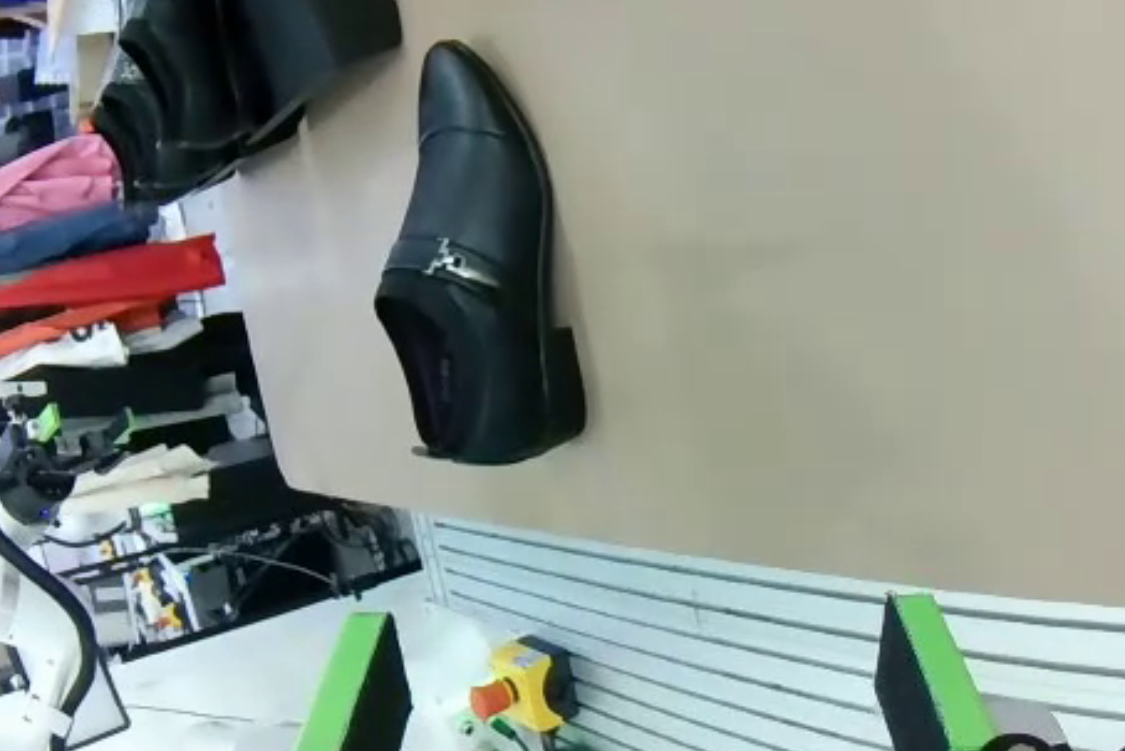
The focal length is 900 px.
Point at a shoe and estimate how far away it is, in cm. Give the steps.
Pixel: (464, 301)
Edge pixels: (386, 267), (550, 241)
Apparent size = sqrt((550 - 386)^2 + (267 - 241)^2) = 166 px
Real size ≈ 10.1 cm
Distance = focal length * real size / apparent size = 900 * 10.1 / 166 = 54.8 cm
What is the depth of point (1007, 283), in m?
0.33
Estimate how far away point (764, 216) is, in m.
0.42
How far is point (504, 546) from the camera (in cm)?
97.4
